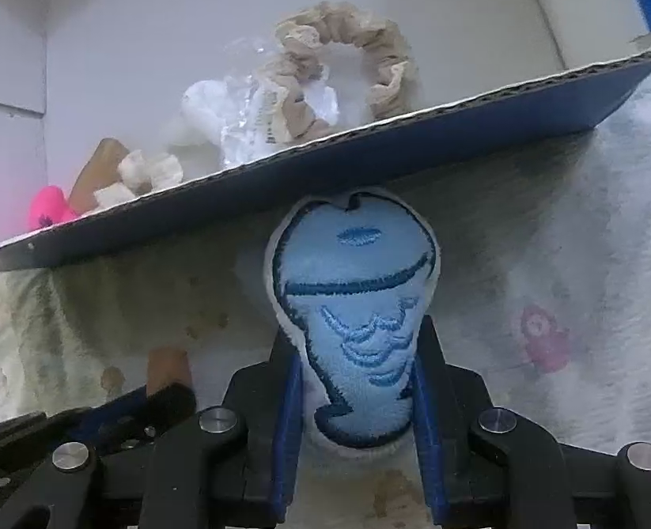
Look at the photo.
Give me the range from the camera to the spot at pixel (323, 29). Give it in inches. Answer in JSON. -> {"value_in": 7.3}
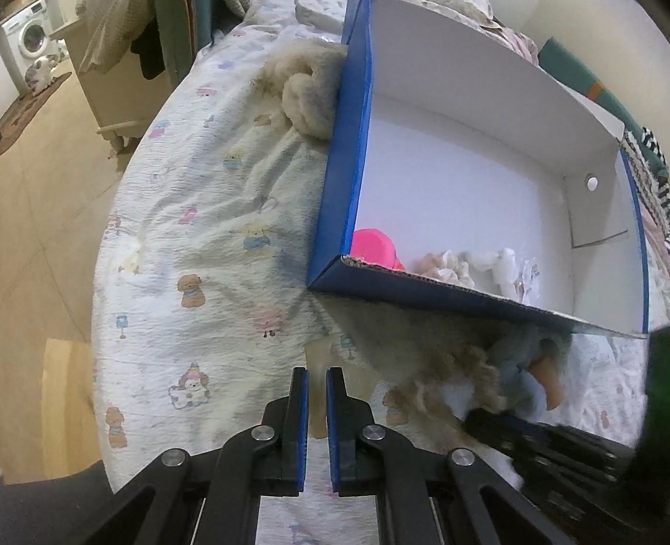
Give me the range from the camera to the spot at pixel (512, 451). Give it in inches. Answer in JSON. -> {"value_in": 4.6}
